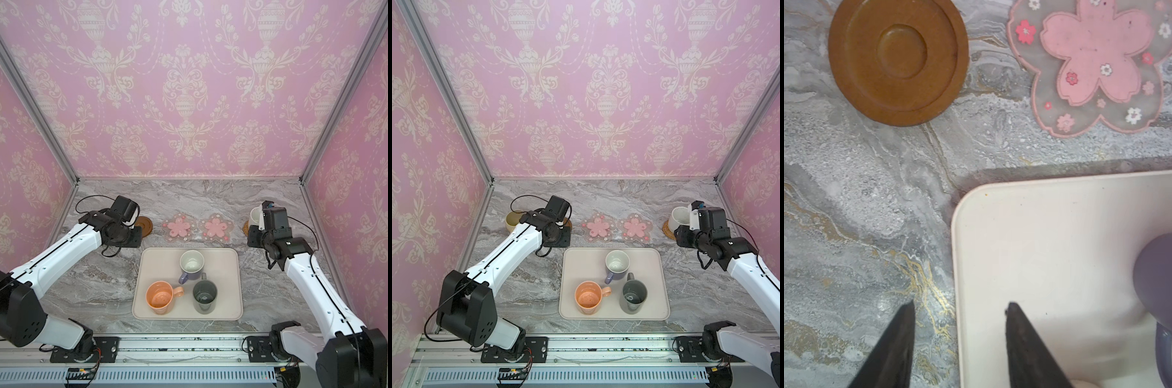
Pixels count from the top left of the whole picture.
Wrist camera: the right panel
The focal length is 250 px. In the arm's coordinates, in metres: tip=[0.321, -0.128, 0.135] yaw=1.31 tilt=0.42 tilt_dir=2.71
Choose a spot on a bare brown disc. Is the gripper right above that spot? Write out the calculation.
Bare brown disc: pixel (897, 55)
Spot straight below the gripper: (946, 228)
Error right in the picture ≈ -0.039 m
Error up in the picture ≈ 0.134 m
Picture right, in the arm's axes = (cos(yaw), sin(yaw)) = (cos(1.31), sin(1.31)) = (0.258, 0.966)
Picture up, in the arm's axes = (-sin(yaw), cos(yaw)) = (-0.966, 0.258)
Move = error right × picture right + error up × picture up = -0.039 × (0.258, 0.966) + 0.134 × (-0.966, 0.258) = (-0.140, -0.003) m
Target = tip + move = (0.321, -0.128) + (-0.140, -0.003) = (0.181, -0.131) m
Length of the move = √((-0.140)² + (-0.003)²) = 0.140 m
Lined up (within 0.02 m)? 0.140 ≥ 0.02, so no
